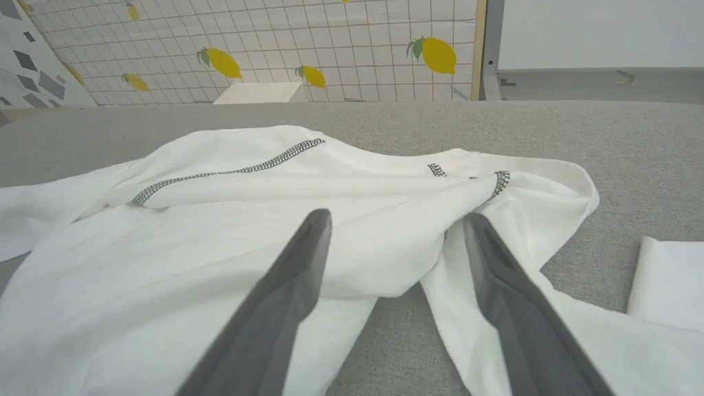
Report the depth value at the point at <678, 23>.
0.737 metres
The point at <164, 63> is further than the point at <271, 388> by how much?
0.941 metres
Estimate the camera's range to the point at <243, 71>.
0.961 metres
Straight-line distance, the point at <678, 23> to the point at <346, 76>?
0.855 metres
